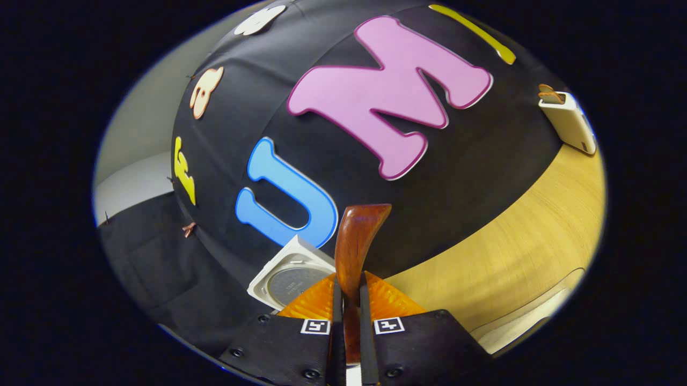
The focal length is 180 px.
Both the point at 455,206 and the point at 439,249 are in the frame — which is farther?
the point at 439,249

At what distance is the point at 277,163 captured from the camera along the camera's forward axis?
354 millimetres

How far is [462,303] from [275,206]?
543mm

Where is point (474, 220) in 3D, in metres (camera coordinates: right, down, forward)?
(0.335, 0.065, 0.358)

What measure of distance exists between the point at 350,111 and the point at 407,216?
0.277 meters

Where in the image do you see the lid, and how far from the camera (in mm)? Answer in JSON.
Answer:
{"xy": [292, 273], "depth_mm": 284}

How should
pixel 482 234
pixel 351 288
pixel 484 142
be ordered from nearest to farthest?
pixel 351 288 < pixel 484 142 < pixel 482 234

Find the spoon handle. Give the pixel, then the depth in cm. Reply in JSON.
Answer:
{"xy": [354, 241], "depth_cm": 10.1}

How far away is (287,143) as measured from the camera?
0.333m

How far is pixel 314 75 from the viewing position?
25.0cm

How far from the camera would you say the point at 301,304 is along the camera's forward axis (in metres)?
0.083

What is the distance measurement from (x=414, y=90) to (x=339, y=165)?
222 mm

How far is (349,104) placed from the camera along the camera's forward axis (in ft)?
0.888

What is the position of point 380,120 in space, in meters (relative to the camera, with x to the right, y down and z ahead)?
(0.061, -0.159, 0.275)

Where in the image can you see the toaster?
[571, 120]

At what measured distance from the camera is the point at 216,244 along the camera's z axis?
0.608 m

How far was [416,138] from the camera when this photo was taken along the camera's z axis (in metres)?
0.280

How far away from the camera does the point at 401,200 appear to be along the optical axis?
35.3 cm

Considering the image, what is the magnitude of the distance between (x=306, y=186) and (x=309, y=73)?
0.278m

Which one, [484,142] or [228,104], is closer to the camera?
[484,142]
